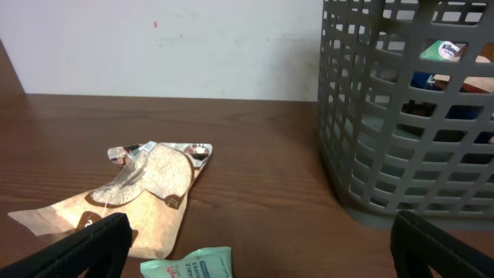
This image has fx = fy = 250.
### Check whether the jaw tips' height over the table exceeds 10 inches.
no

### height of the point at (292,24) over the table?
about 6.9 inches

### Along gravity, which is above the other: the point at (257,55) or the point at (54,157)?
the point at (257,55)

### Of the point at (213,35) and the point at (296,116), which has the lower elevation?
the point at (296,116)

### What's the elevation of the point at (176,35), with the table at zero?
about 5.7 inches

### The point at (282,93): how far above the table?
about 0.8 inches

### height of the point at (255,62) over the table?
about 3.6 inches

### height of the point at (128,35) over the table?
about 5.6 inches

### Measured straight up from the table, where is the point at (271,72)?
about 2.8 inches

